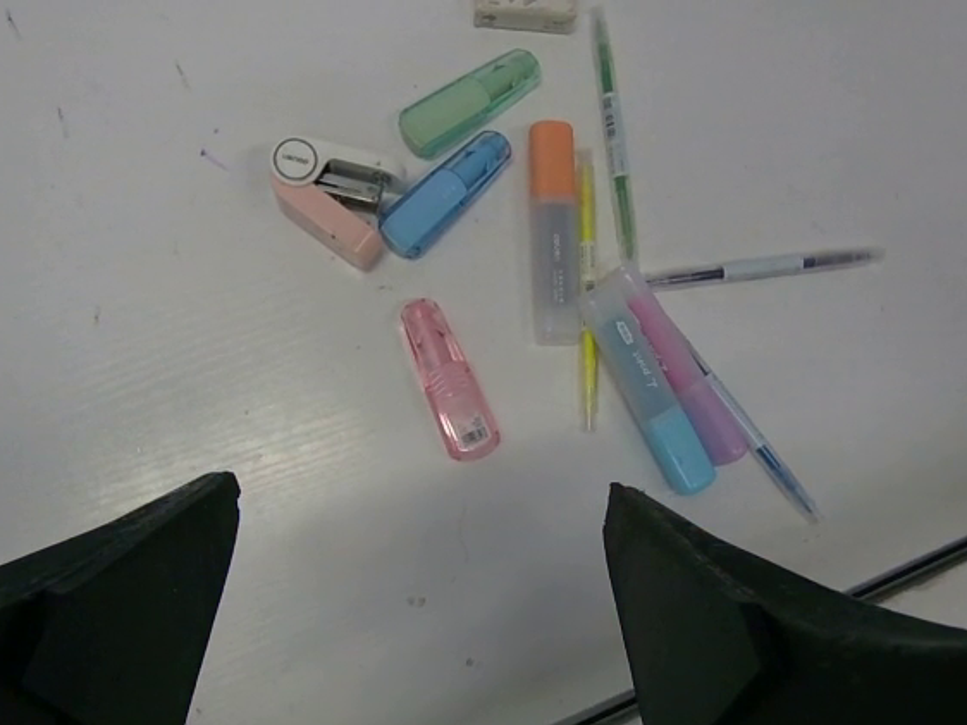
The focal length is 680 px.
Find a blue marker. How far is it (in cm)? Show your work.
Pixel: (444, 195)
Edges: (430, 174), (464, 211)
Apparent span = sqrt((464 - 430)**2 + (211 - 174)**2) = 50 px
True span ~ 2.5 cm
Distance = focal length * true span / apparent span = 680 * 2.5 / 50 = 34.0 cm
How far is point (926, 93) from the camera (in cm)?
40.0
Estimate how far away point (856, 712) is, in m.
0.058
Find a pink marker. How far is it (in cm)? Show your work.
Pixel: (451, 377)
Edges: (417, 301), (479, 457)
Apparent span = sqrt((479 - 417)**2 + (457 - 301)**2) = 168 px
True span ~ 8.5 cm
Distance = focal length * true span / apparent span = 680 * 8.5 / 168 = 34.4 cm
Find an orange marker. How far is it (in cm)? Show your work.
Pixel: (553, 233)
Edges: (550, 120), (558, 344)
Apparent span = sqrt((558 - 550)**2 + (344 - 120)**2) = 224 px
True span ~ 11.7 cm
Distance = focal length * true span / apparent span = 680 * 11.7 / 224 = 35.5 cm
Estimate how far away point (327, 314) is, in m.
0.344
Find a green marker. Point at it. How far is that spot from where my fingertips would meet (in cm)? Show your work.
Where the fingertips would meet: at (416, 495), depth ~ 14.9 cm
Green marker: at (470, 104), depth ~ 35.2 cm
Forward = object depth - fingertip depth = 35.2 - 14.9 = 20.3 cm
Right of the fingertips ~ 2.0 cm
Down from the fingertips ~ -18.2 cm
Straight-line distance = sqrt(forward**2 + right**2 + down**2) = sqrt(20.3**2 + 2.0**2 + (-18.2)**2) = 27.3 cm
